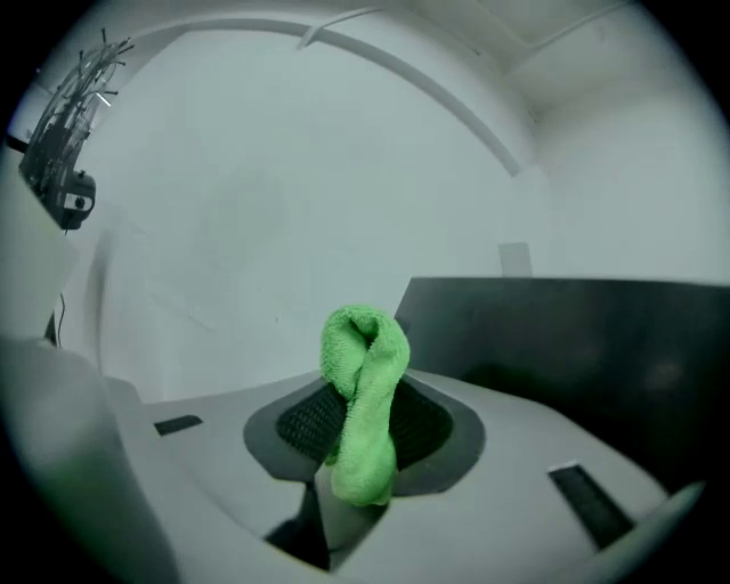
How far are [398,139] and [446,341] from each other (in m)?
0.669

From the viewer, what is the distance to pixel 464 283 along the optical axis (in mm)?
163

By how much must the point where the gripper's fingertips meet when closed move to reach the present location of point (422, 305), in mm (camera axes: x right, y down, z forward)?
(80, -32, 116)

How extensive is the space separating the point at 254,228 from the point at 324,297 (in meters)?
0.270

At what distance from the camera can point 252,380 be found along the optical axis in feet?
1.381

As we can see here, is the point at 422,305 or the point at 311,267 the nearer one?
the point at 422,305

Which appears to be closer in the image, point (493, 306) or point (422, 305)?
point (493, 306)

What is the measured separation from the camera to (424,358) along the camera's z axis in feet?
0.556

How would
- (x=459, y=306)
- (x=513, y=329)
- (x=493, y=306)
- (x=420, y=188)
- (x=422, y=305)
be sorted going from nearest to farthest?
(x=513, y=329), (x=493, y=306), (x=459, y=306), (x=422, y=305), (x=420, y=188)

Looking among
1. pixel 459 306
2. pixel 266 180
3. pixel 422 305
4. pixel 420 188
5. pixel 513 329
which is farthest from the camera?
pixel 420 188

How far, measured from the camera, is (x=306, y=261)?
0.451 m

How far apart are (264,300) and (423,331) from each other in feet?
1.375

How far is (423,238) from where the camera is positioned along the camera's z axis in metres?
0.548

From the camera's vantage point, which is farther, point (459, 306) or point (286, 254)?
point (286, 254)

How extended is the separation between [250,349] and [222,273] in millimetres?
226

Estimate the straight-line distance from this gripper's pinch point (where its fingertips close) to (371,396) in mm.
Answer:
29

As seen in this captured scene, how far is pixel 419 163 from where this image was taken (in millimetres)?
521

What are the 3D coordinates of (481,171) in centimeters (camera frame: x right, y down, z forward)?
(52.9, -54.9, 62.2)

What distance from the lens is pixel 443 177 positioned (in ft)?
1.826

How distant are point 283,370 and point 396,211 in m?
0.591

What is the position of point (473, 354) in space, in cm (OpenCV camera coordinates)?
(8.2, 5.0, 11.7)

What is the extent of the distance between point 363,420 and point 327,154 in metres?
0.601

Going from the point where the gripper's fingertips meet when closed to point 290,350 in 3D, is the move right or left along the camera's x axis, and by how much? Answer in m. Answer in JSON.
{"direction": "left", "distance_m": 0.215}

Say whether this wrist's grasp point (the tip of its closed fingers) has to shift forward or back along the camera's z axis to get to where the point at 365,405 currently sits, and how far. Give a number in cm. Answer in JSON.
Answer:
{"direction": "back", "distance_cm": 2.7}

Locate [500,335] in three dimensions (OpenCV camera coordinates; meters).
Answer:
(0.093, 0.033, 0.102)

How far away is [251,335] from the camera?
419 millimetres

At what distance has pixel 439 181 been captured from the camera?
0.553 meters
